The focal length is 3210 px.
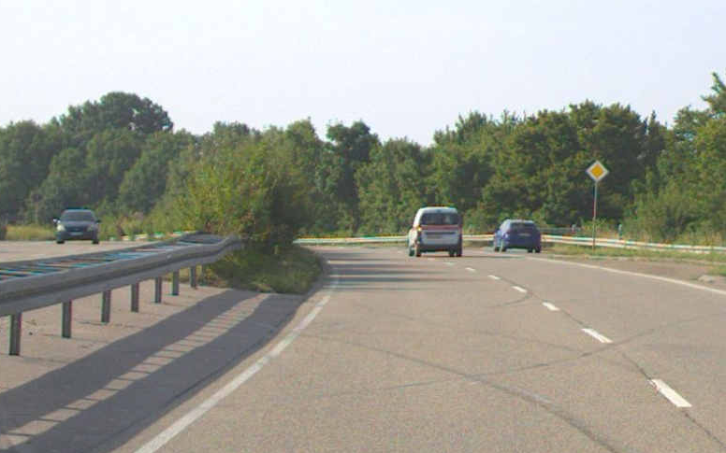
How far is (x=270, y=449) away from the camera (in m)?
19.9

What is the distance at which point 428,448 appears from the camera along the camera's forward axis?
20.0 meters

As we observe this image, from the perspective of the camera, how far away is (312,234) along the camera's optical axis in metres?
70.2

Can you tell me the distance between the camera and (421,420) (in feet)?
74.4

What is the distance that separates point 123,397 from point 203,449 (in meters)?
4.93

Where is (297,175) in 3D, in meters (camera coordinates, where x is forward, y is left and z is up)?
(71.11, 1.45, 1.13)

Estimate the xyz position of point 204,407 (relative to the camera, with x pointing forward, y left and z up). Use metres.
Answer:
(24.06, 1.18, -1.35)

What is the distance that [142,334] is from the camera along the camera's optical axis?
3390cm

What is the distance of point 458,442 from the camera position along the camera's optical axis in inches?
813

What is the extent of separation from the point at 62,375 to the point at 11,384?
5.49 ft

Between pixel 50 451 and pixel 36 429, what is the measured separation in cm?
154

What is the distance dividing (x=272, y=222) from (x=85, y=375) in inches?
1430

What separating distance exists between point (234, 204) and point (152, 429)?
41.3 m

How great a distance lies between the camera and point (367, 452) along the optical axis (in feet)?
64.7

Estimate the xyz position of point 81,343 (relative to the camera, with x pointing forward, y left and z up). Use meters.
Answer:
(31.38, 2.73, -1.13)

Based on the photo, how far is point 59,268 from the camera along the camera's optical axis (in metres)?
30.5

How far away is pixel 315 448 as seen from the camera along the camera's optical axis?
19929 mm
